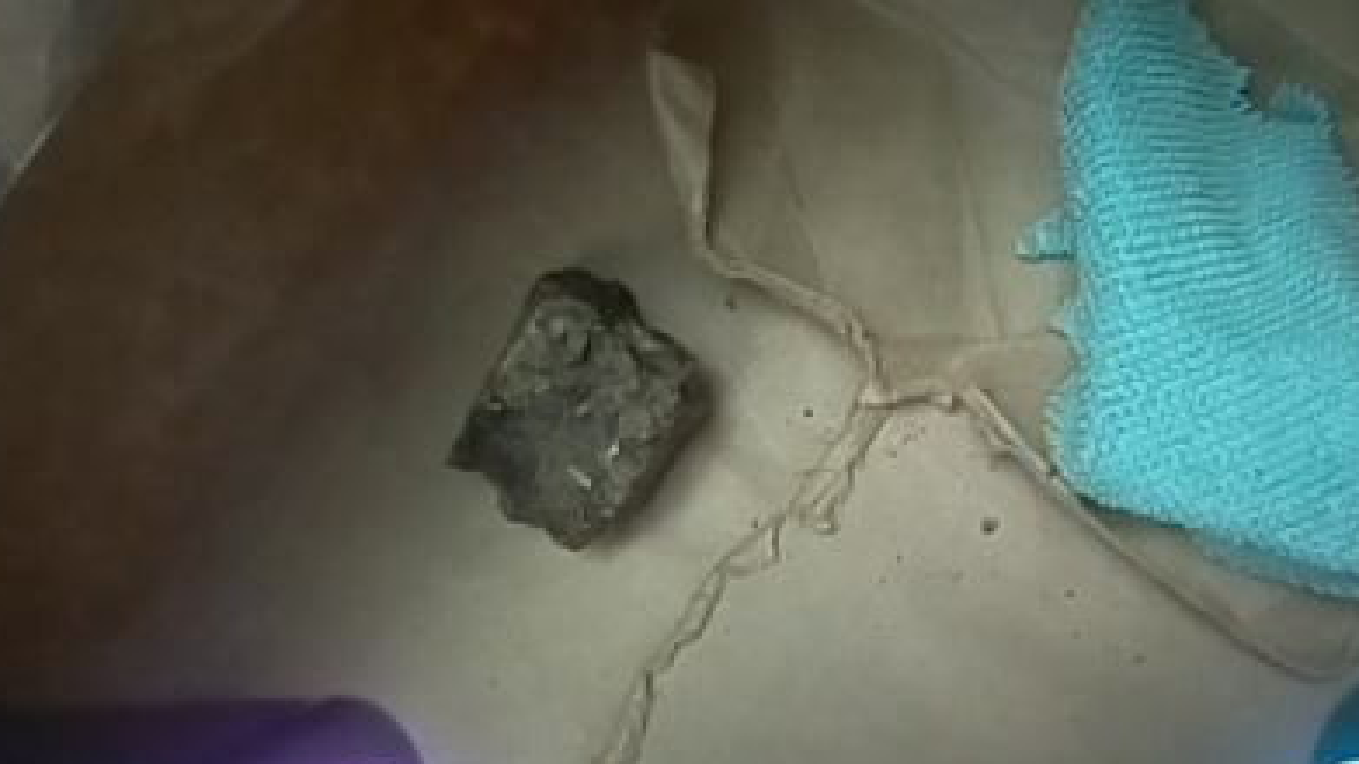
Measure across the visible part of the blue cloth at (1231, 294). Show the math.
Physical size ≈ 8.7 cm
Edges: (1198, 18), (1265, 577)
Size in pixels = sqrt((1265 - 1198)^2 + (577 - 18)^2) = 563 px
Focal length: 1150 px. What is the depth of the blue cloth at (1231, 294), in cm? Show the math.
Depth = focal length * physical size / size in pixels = 1150 * 8.7 / 563 = 17.8 cm
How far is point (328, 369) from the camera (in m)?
0.186
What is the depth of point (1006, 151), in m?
0.199
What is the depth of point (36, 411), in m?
0.152
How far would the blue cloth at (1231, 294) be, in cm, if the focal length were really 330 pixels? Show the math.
Depth = focal length * physical size / size in pixels = 330 * 8.7 / 563 = 5.1 cm
